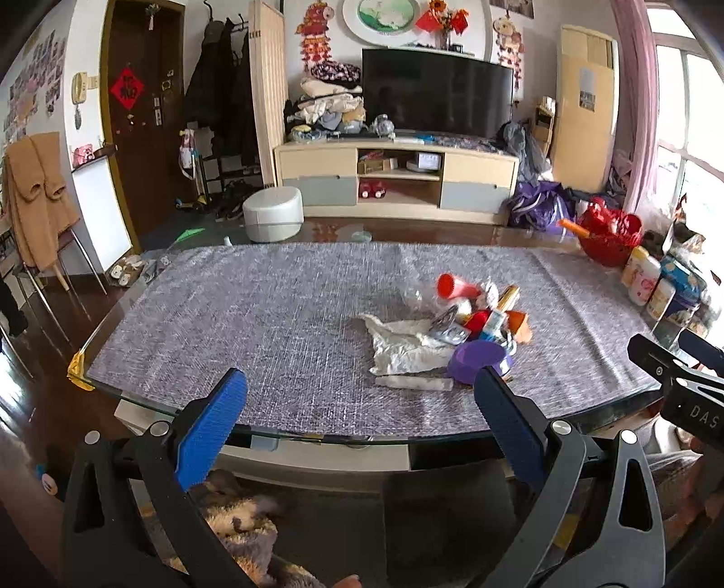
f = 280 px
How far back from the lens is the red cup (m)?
0.361 meters
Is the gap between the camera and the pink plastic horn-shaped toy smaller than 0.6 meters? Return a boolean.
I can't see the pink plastic horn-shaped toy here.
